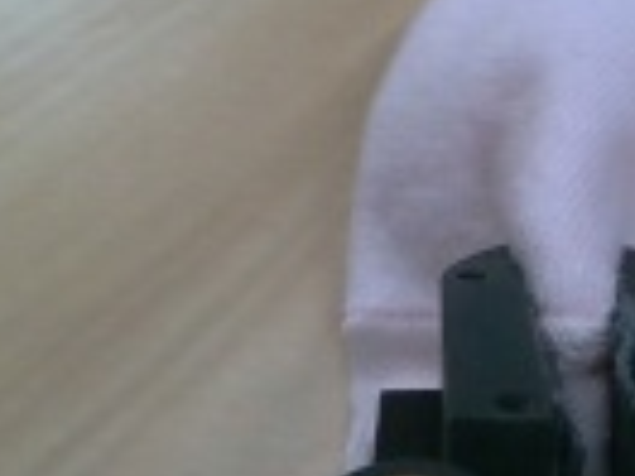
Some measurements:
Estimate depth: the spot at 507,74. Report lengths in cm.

10.8 cm from the camera.

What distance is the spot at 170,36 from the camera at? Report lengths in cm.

Depth: 14.8 cm.

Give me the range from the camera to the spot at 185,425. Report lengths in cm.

11.7 cm.

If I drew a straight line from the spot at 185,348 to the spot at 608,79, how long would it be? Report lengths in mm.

~56 mm

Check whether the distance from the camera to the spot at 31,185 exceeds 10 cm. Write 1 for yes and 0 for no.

1

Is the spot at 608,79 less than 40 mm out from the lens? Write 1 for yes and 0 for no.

0

